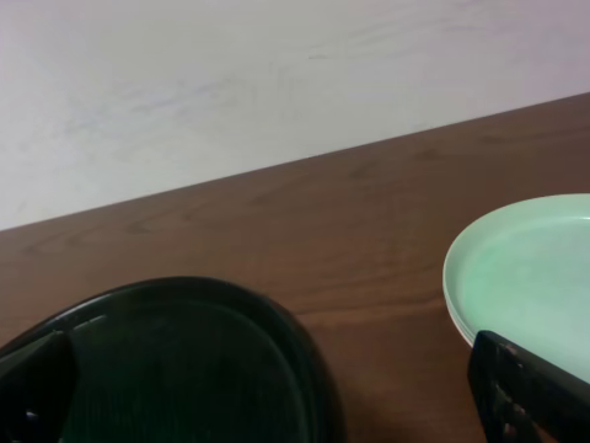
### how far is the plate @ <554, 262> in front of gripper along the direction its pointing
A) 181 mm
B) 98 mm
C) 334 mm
A) 181 mm

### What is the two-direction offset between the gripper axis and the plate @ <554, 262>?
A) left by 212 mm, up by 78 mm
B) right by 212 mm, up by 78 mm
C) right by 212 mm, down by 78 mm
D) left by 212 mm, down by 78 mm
C) right by 212 mm, down by 78 mm

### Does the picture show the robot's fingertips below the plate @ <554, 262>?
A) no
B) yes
B) yes

